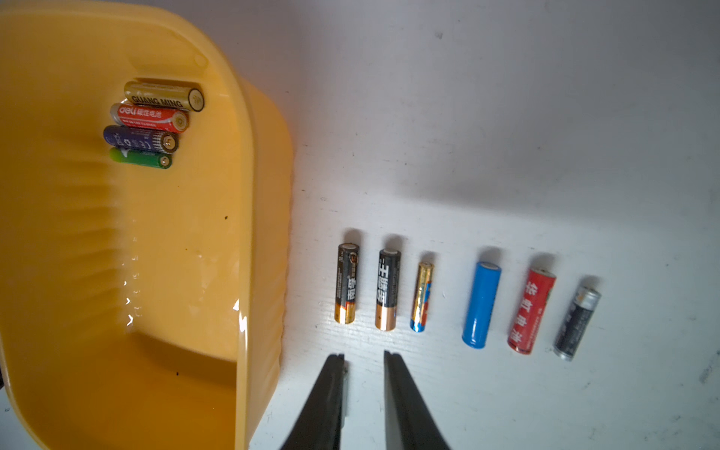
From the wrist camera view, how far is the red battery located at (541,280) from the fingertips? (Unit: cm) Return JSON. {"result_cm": 11}
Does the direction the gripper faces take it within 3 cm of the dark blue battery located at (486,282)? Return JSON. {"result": false}
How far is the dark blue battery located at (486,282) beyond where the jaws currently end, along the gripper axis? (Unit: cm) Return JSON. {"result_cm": 6}
